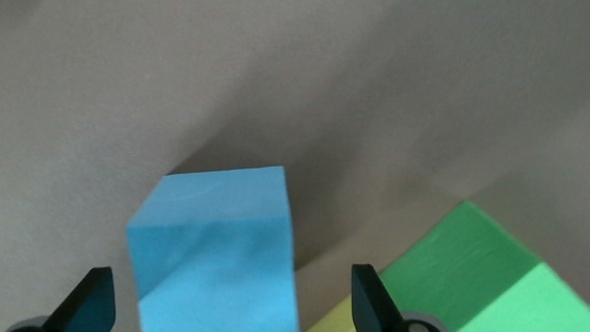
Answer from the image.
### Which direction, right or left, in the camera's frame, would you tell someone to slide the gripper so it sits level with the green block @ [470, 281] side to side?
right

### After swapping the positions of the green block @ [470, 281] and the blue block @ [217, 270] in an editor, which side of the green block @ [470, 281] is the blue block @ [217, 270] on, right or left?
right

